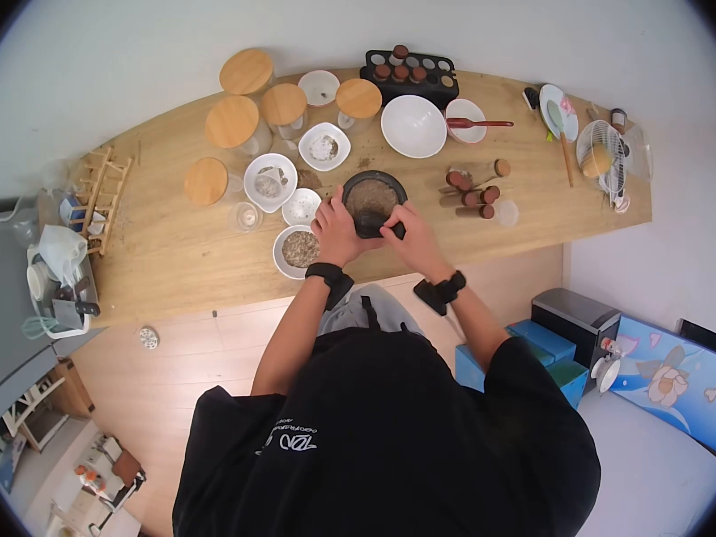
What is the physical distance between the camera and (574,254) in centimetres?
158.6

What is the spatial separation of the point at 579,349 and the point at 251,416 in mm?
1752

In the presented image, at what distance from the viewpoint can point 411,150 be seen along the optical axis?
1.919 ft

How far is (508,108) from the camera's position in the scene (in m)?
0.611

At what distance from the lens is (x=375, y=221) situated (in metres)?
0.485

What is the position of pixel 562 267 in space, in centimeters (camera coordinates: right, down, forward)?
(160.3, -0.7, 172.2)

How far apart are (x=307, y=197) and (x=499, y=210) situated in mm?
457

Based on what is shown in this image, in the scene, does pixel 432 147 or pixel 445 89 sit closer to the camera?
pixel 445 89

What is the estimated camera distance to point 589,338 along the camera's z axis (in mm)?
1119

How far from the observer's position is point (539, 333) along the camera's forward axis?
1485 millimetres

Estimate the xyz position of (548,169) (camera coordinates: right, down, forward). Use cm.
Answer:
(58.8, -30.5, 66.2)

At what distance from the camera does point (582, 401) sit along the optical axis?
1031mm

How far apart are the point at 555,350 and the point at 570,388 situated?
0.334 metres

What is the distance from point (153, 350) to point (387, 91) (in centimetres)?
183.1

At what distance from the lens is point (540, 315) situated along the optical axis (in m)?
1.582

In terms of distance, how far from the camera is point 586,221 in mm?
720

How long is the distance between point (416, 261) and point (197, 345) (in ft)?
4.853

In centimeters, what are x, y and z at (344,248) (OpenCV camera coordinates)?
(-2.3, -3.3, 45.9)

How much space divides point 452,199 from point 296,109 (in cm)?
41.2
